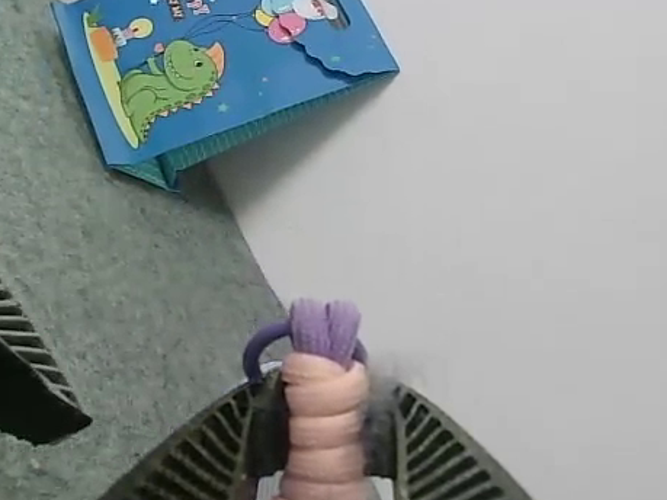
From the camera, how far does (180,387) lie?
0.47 m

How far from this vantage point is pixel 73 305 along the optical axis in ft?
1.45

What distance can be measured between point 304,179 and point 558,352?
0.949ft

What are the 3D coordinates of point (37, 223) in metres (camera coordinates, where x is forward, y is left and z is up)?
(0.466, 0.203, 0.018)

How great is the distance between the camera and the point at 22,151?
0.50 meters

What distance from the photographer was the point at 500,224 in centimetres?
53.1

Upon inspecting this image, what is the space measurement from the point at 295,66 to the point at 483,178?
0.646 feet

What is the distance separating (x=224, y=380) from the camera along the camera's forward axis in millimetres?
505

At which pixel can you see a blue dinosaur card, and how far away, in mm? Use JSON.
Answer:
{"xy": [228, 39], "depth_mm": 609}

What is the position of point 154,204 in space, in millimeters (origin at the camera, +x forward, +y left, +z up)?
(586, 156, 40)

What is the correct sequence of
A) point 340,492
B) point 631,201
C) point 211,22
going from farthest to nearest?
point 211,22
point 631,201
point 340,492

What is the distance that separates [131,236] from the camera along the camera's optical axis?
1.746 feet

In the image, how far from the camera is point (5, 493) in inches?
12.95

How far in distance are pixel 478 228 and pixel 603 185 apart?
0.338ft

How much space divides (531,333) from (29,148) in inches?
16.10

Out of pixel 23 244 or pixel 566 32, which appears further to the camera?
pixel 566 32

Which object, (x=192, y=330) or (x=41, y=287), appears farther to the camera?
(x=192, y=330)

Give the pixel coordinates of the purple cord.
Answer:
(324, 326)

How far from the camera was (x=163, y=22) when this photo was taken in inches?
24.47
